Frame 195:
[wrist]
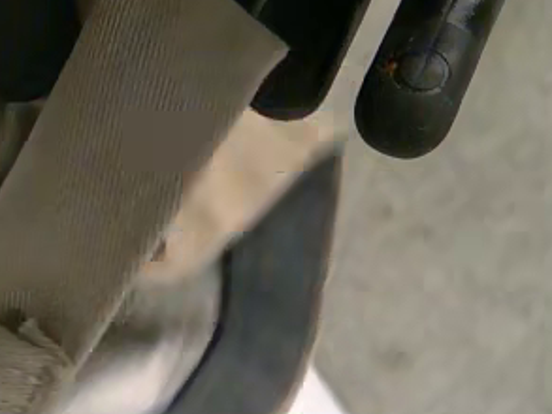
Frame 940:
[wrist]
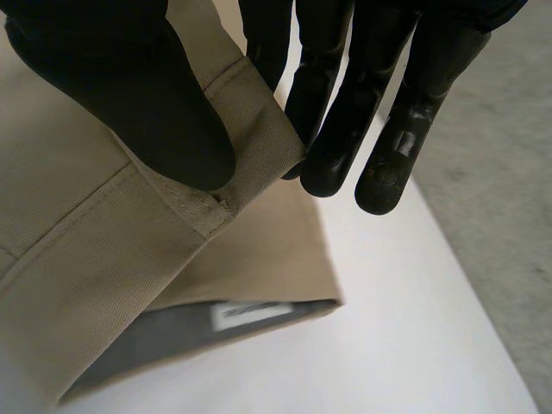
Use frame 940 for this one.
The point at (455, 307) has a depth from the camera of 54.2cm.
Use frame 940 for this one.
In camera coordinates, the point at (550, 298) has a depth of 55.0cm.
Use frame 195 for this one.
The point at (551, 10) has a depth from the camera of 68.4cm.
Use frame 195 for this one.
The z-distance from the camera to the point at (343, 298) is 75.1cm.
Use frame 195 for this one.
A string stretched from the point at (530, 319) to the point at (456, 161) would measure 15.1cm.
